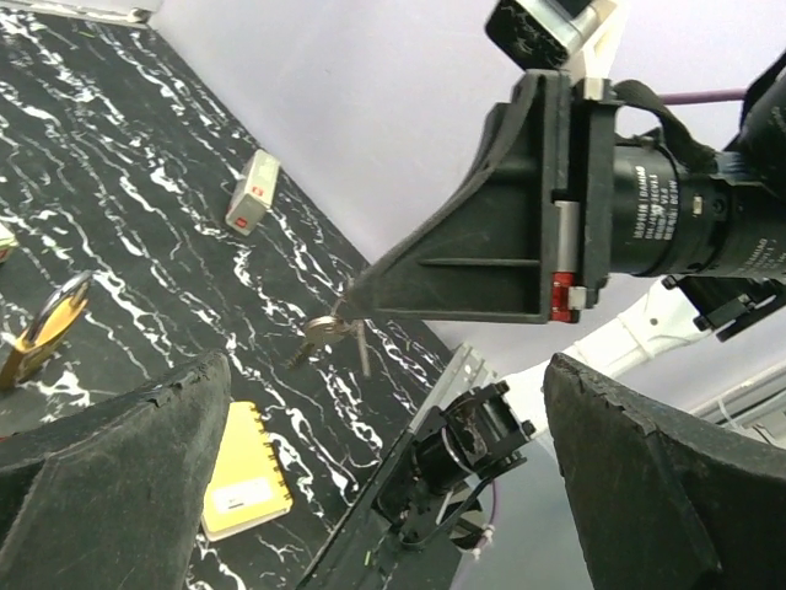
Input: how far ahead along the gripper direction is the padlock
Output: roughly 12.3 cm
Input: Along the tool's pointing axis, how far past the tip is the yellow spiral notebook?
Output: roughly 7.4 cm
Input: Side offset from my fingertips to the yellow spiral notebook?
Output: 11.7 cm to the left
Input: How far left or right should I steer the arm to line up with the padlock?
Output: 24.0 cm to the left
